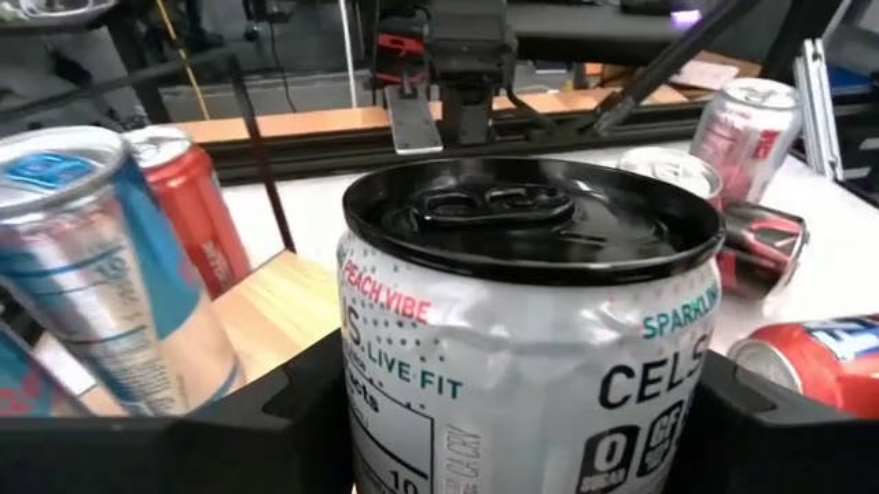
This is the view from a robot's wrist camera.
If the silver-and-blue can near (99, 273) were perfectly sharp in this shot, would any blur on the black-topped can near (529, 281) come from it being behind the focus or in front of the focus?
in front of the focus
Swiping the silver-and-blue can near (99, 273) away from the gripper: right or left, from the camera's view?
left
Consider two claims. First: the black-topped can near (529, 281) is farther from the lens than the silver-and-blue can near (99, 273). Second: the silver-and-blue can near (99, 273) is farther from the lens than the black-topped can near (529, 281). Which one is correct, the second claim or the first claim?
the second claim
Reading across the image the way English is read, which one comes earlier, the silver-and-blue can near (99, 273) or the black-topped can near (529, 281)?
the silver-and-blue can
